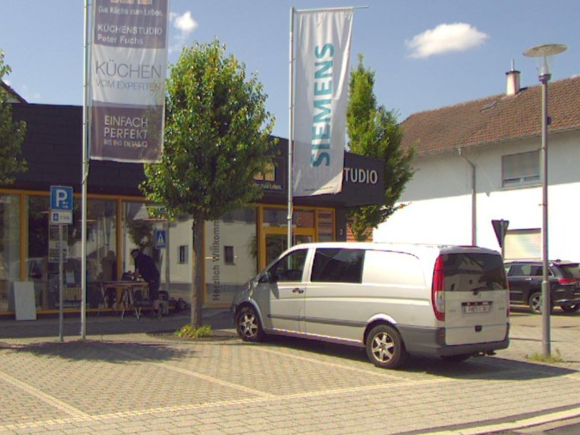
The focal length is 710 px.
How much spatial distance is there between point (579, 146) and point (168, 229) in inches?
620

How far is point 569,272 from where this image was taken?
26.1 meters

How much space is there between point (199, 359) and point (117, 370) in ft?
5.00

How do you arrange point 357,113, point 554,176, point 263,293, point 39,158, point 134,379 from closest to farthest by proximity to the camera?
1. point 134,379
2. point 263,293
3. point 39,158
4. point 357,113
5. point 554,176

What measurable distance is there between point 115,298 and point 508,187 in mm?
19175

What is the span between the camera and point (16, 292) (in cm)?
1537

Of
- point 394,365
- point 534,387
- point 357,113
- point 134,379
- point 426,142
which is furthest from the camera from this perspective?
point 426,142

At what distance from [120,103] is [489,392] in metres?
7.95

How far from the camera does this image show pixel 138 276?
16556 millimetres

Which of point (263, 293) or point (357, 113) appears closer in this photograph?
point (263, 293)

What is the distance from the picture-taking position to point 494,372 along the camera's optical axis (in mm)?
10797

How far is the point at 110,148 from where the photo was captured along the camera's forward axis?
42.8ft

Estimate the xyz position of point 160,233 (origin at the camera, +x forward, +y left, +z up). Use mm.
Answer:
(29323, 5455, -634)

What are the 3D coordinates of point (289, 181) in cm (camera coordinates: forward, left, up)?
(1615, 7, 77)

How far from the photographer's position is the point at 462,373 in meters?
10.5

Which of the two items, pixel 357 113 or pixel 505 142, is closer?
pixel 357 113

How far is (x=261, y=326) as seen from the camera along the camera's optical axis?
13.2 m

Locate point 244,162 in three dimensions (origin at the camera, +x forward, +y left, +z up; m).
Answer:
(13.86, 0.92, 1.03)

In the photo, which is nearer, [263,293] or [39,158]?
[263,293]

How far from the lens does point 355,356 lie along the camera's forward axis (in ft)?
38.1

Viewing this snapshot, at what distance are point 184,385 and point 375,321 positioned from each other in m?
3.84

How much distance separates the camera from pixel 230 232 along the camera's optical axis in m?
25.4

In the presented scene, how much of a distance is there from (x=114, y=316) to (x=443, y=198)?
819 inches
